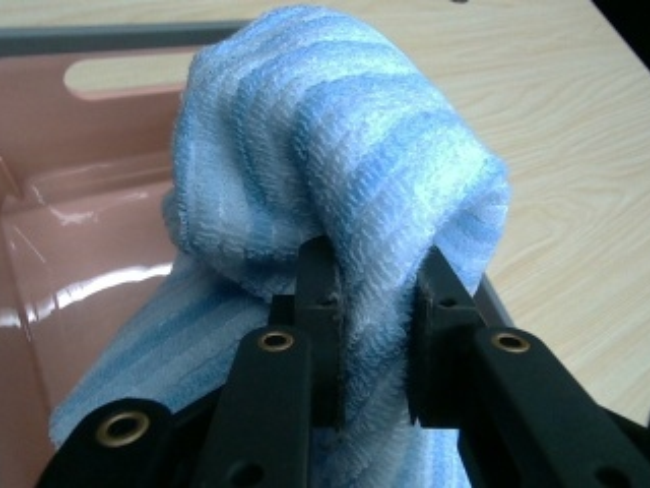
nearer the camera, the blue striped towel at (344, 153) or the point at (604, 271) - the blue striped towel at (344, 153)
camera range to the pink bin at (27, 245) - 224 millimeters
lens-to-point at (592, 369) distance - 319 millimeters
